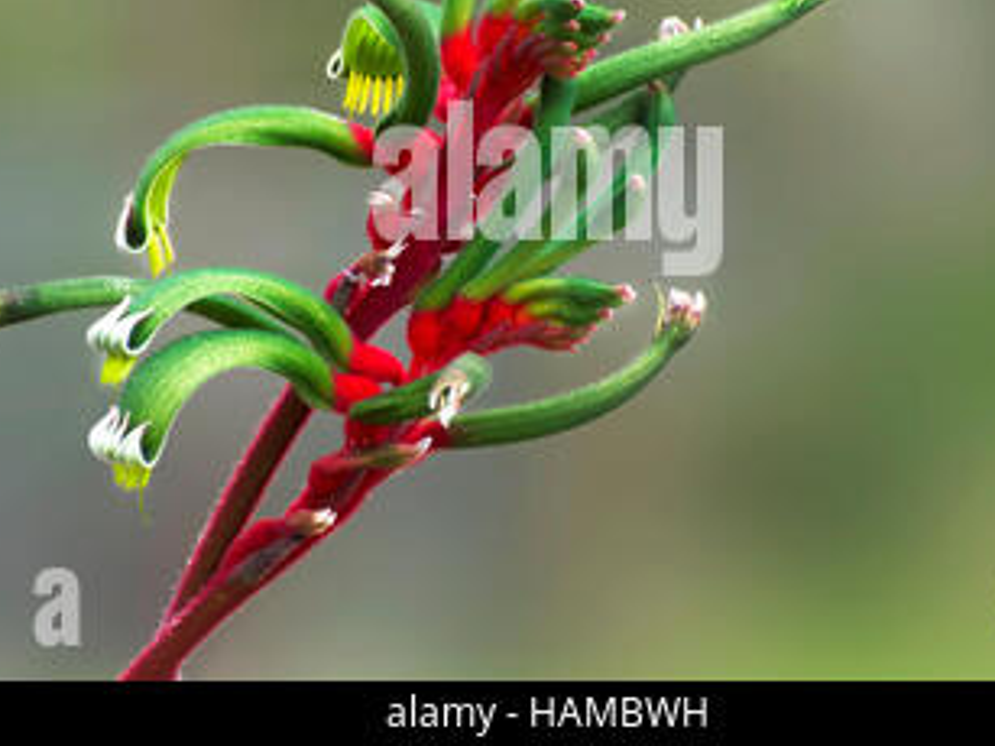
- I need the actual distance from the red flower stem at (244, 501) to the kangaroo paw flower at (409, 238), not the on-screen one. In millimeters, please.
- 68 mm.
- What's the distance to the kangaroo paw flower at (409, 238) from the camera position? In millimeters, please.
- 572 mm.
- The curved green flower tube at (92, 300) is how far from the camera? In millimeters, please.
- 550 mm.
- How far back from the lens is the red flower stem at (244, 501)? In millimeters, please.
- 563 mm.
- From where this photo was taken, how far away is point (585, 306)? In millimeters, please.
- 567 mm.
- Quick one: depth of point (549, 14)? In millimeters, please.
- 552 mm.
- How far off is point (481, 189) from whoever took this picture? In millimeters, please.
- 571 mm.
- What distance is there between the curved green flower tube at (92, 300) and point (491, 322)? In millimeters, please.
- 89 mm.
